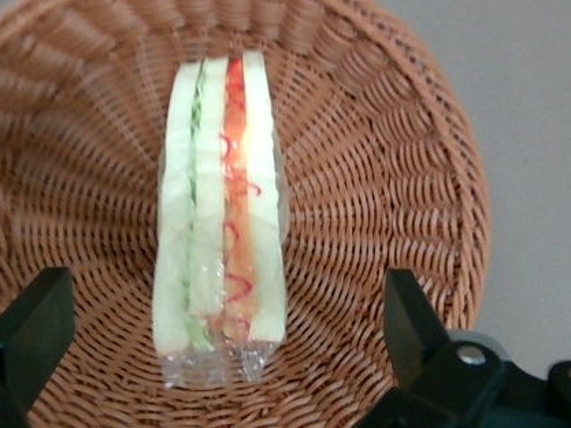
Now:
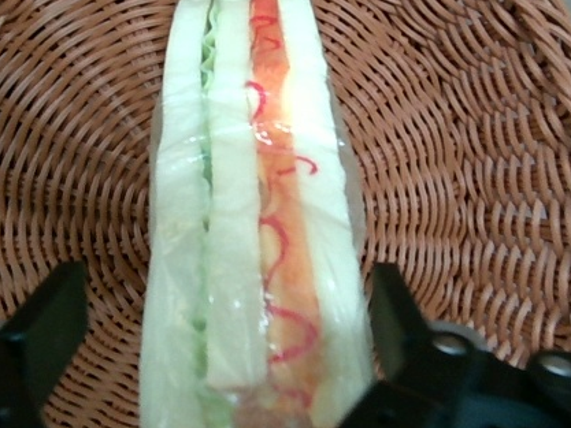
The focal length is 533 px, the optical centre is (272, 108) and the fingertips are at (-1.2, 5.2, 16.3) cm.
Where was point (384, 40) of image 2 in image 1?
[326, 93]
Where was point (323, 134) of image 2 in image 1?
[267, 170]
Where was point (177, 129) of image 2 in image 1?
[174, 166]
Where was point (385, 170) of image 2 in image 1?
[329, 186]
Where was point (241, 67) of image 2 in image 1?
[216, 124]
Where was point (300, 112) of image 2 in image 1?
[253, 155]
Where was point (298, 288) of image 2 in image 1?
[243, 262]
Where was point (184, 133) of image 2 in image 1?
[178, 169]
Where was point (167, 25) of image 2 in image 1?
[169, 89]
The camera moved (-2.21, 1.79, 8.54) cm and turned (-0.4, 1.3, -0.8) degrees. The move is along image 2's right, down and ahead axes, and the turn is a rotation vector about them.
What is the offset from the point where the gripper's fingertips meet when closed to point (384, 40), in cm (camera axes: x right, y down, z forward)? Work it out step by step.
In image 1: (326, 93)
Lens distortion: small
With the camera's turn undone = (326, 93) rotated by (0.4, -1.3, 0.8) degrees = (314, 90)
Parallax in x = 314 - 384 = -70 px
Pixels from centre = 314 - 272 = 42 px
Depth = (focal length * move right - pixels from centre * move ahead) / parallax = (533 * (-2.21) - 42 * 8.54) / (-70) = (-1177.93 - 358.68) / (-70) = -1536.61 / (-70) = 22.0 cm
Right of the camera = (x - centre x) * depth / focal length = (384 - 272) * 22.0 / 533 = 4.6 cm
Down from the camera = (y - centre y) * depth / focal length = (40 - 108) * 22.0 / 533 = -2.8 cm
From the fingertips = (right, down, depth) - fingertips = (4.6, -2.8, 22.0) - (-1.2, 5.2, 16.3) = (5.8, -8.0, 5.7) cm
Between the fingers? no
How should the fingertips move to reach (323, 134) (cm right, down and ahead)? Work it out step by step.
In image 1: (267, 170)
Lens distortion: small
With the camera's turn undone = (267, 170) rotated by (0.4, -1.3, 0.8) degrees = (254, 166)
Parallax in x = 254 - 323 = -69 px
Pixels from centre = 254 - 272 = -18 px
Depth = (focal length * move right - pixels from centre * move ahead) / parallax = (533 * (-2.21) - (-18) * 8.54) / (-69) = (-1177.93 - (-153.72)) / (-69) = -1024.21 / (-69) = 14.8 cm
Right of the camera = (x - centre x) * depth / focal length = (323 - 272) * 14.8 / 533 = 1.4 cm
Down from the camera = (y - centre y) * depth / focal length = (134 - 108) * 14.8 / 533 = 0.7 cm
From the fingertips = (right, down, depth) - fingertips = (1.4, 0.7, 14.8) - (-1.2, 5.2, 16.3) = (2.6, -4.5, -1.5) cm
Between the fingers? no
